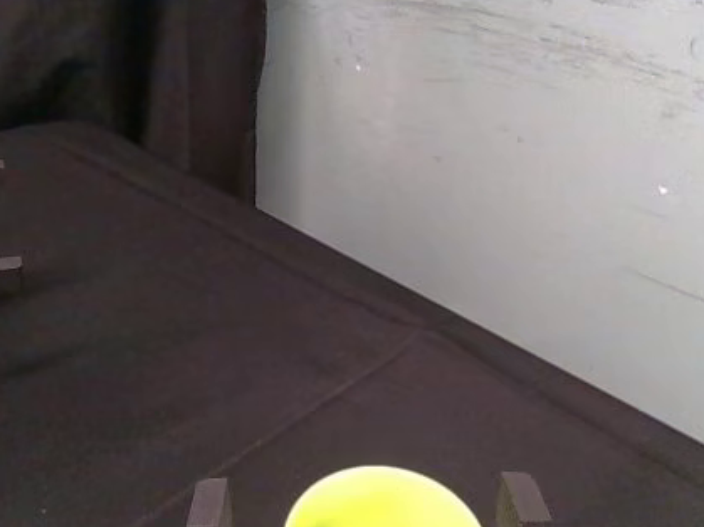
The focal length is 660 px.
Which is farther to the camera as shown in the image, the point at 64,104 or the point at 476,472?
the point at 64,104

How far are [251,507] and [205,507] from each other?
18.2 centimetres

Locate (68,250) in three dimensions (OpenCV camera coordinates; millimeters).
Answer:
(-237, -10, 540)

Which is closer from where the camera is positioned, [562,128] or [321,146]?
[562,128]

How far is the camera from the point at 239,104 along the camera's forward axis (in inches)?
32.93

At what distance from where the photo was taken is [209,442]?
1.209 feet

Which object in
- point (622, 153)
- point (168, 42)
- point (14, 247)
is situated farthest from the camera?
point (168, 42)

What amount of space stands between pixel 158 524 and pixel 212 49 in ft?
2.151

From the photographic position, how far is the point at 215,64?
838 mm

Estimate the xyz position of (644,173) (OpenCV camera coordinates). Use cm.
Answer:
(27.1, -8.3, 62.8)

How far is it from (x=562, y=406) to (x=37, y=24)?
669mm

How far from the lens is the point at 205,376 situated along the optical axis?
1.370 ft

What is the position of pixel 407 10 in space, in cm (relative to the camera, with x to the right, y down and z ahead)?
(6.2, -28.7, 76.5)

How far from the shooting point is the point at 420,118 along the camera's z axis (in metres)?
0.798

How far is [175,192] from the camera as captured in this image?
0.650 metres

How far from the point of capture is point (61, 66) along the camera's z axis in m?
0.756

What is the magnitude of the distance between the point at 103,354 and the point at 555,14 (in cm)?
51.3

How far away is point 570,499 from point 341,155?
2.096 feet

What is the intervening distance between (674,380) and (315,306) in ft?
1.305

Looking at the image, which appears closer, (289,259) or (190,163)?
(289,259)

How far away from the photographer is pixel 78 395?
1.291 feet

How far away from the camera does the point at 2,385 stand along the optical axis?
1.298ft

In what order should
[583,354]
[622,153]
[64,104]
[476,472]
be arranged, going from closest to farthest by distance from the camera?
1. [476,472]
2. [622,153]
3. [583,354]
4. [64,104]
